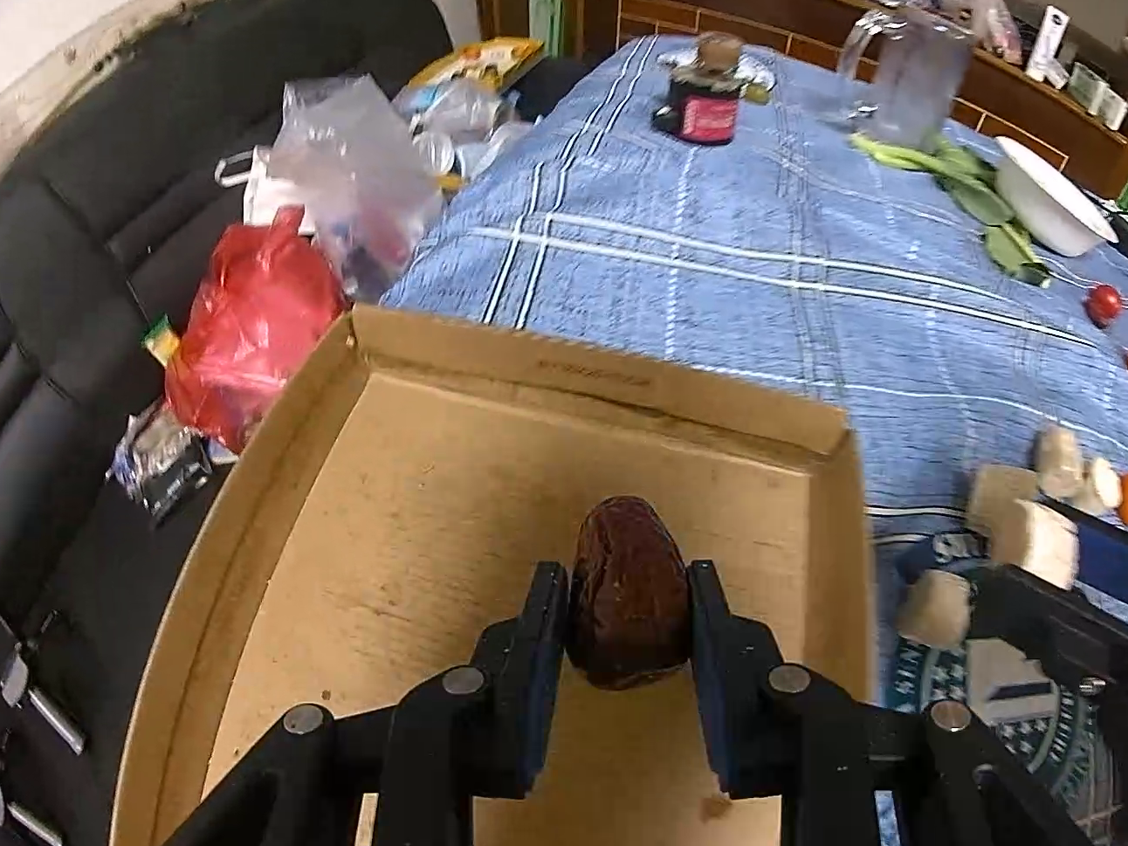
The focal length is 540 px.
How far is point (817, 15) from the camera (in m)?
0.712
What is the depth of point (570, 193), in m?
0.289
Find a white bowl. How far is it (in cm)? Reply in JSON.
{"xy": [1052, 202], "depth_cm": 31.6}
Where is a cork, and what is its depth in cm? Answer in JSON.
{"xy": [719, 52], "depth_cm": 30.8}
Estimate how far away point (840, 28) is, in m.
0.711
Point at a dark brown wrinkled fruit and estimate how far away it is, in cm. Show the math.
Position in the image: (629, 600)
Opposite edges: (569, 593), (690, 593)
Size in the image = 690 - 569 = 121 px
Real size ≈ 2.6 cm
Depth = focal length · real size / size in the image = 540 · 2.6 / 121 = 11.6 cm
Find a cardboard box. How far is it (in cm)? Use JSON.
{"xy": [419, 512], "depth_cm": 18.3}
